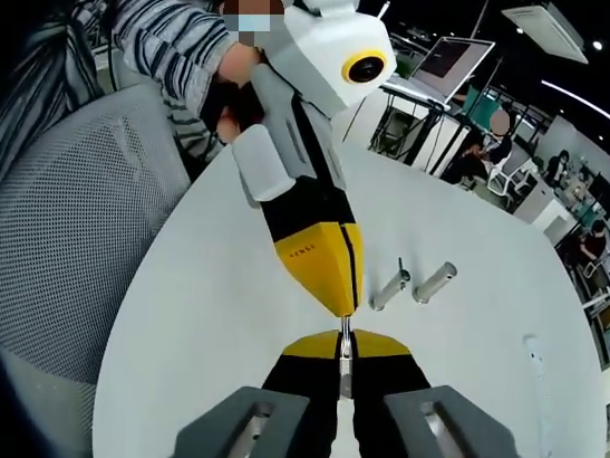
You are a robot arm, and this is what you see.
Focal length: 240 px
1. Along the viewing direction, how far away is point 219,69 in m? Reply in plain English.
Point 219,69 sits about 0.110 metres away.
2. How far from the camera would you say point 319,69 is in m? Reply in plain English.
The camera is 0.105 metres from point 319,69.
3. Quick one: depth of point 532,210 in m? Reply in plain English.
Point 532,210 sits about 1.985 metres away.
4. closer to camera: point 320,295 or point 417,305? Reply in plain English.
Point 320,295 is closest.
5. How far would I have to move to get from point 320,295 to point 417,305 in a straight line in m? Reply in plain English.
Around 0.212 metres.
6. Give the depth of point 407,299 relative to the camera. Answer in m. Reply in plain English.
It's 0.257 metres away.
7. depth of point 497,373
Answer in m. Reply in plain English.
The camera is 0.191 metres from point 497,373.
